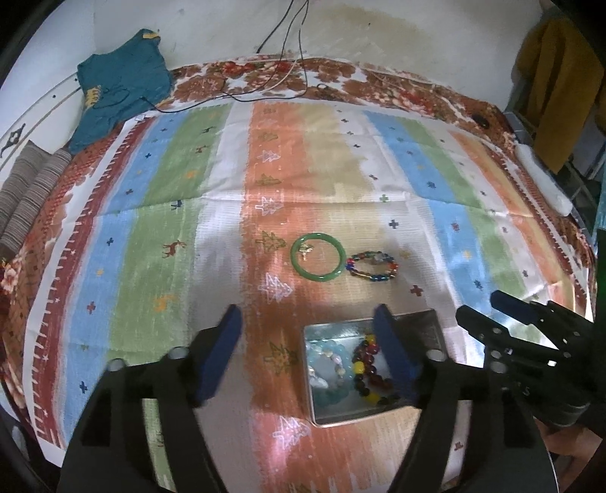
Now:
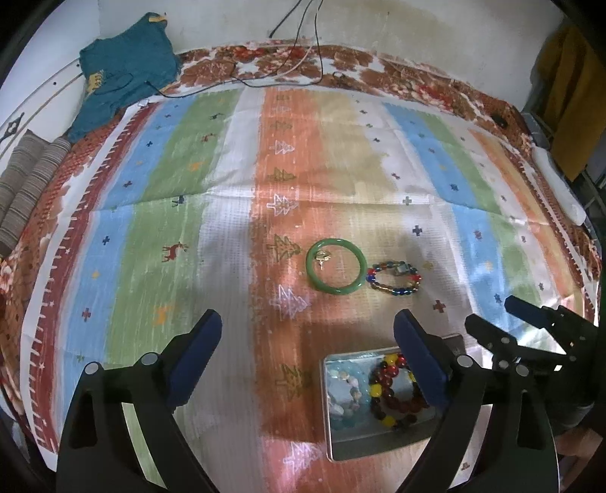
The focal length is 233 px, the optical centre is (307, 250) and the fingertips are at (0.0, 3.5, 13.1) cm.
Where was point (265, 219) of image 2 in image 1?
[254, 218]
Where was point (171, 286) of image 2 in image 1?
[170, 278]
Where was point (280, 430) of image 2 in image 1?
[269, 404]
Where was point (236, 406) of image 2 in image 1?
[228, 381]
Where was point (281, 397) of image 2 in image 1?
[269, 372]
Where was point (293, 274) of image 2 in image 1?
[279, 264]
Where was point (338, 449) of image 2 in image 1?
[323, 423]
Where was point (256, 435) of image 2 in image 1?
[247, 408]
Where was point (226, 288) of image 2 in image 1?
[220, 278]
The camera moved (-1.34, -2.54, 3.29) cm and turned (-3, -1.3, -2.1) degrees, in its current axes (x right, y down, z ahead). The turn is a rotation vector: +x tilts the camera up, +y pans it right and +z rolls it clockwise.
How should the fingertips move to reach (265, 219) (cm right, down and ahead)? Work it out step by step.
Match in image 1: (254, 218)
Lens distortion: small
Without the rotation = (254, 218) rotated by (3, 1.3, 2.1) degrees = (261, 204)
Disparity in y = 204 - 219 = -15 px
Pixels from centre = 204 - 250 = -46 px
Depth = (focal length * move down - pixels from centre * move ahead) / disparity = (233 * (-2.54) - (-46) * 3.29) / (-15) = (-591.82 - (-151.34)) / (-15) = -440.48 / (-15) = 29.4 cm
Right of the camera = (x - centre x) * depth / focal length = (265 - 307) * 29.4 / 233 = -5.3 cm
Down from the camera = (y - centre y) * depth / focal length = (219 - 250) * 29.4 / 233 = -3.9 cm
Offset = (right, down, depth) - fingertips = (-5.3, -3.9, 29.4) - (0.0, 3.5, 13.1) = (-5.3, -7.4, 16.3) cm
Would closing now pinch that exact spot? no
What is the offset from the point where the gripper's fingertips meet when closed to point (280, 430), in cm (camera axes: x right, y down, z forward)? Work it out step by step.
Match in image 1: (269, 404)
Lens distortion: too large to triangulate
Estimated depth ~ 16.8 cm
Right of the camera ~ -2.5 cm
Down from the camera ~ 16.7 cm
Offset = (right, down, depth) - fingertips = (-2.5, 16.7, 16.8) - (0.0, 3.5, 13.1) = (-2.5, 13.2, 3.7) cm
Would closing now pinch that exact spot? no
